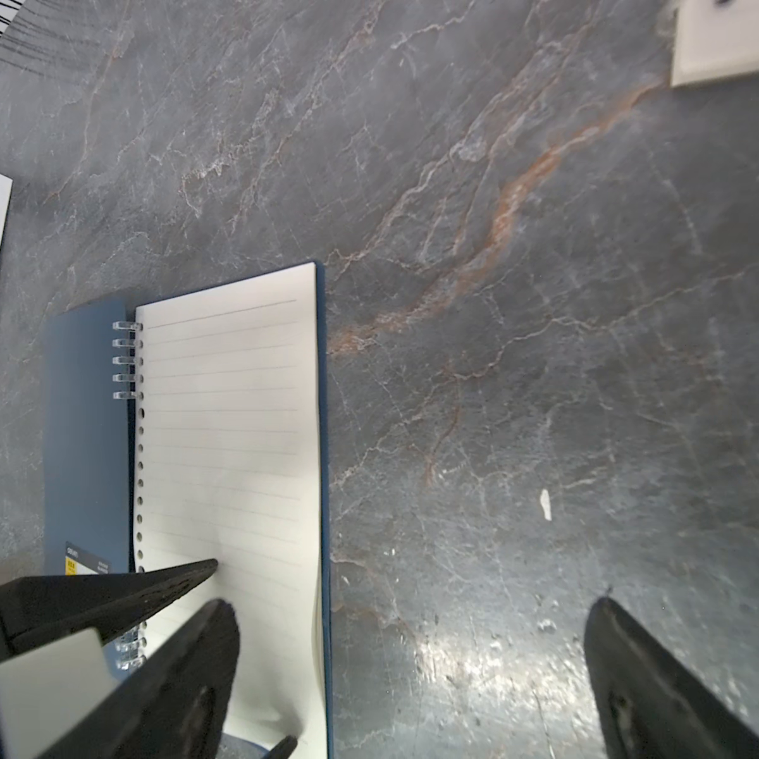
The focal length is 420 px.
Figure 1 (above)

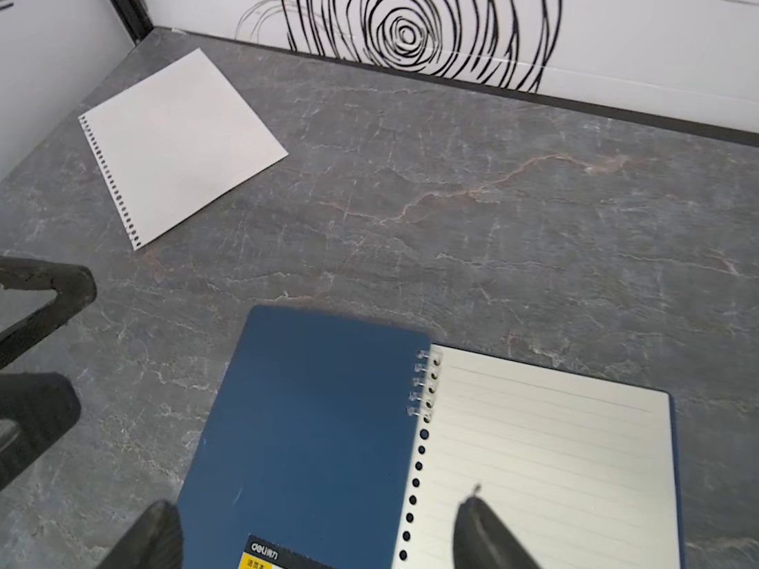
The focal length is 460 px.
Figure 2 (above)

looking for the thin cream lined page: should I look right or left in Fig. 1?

left

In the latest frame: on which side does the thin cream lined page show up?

right

